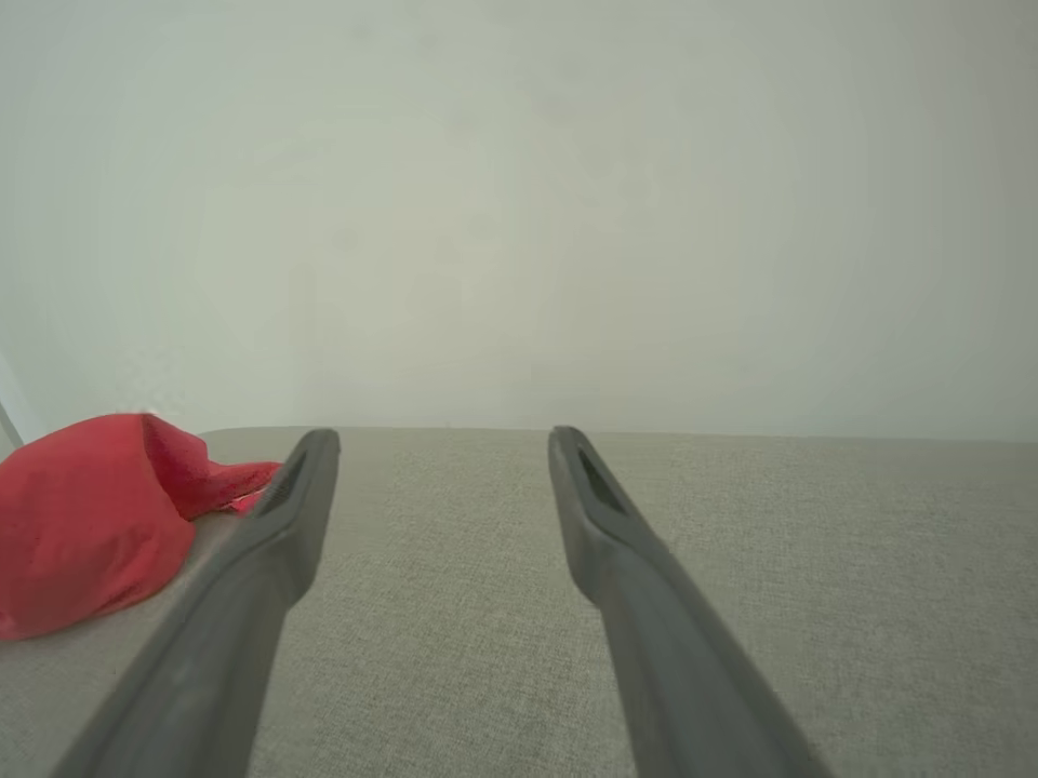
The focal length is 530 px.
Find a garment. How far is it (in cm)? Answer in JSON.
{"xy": [51, 528], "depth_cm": 26.6}
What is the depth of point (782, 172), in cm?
37.0
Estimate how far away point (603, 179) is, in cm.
42.4
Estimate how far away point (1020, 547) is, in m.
0.20
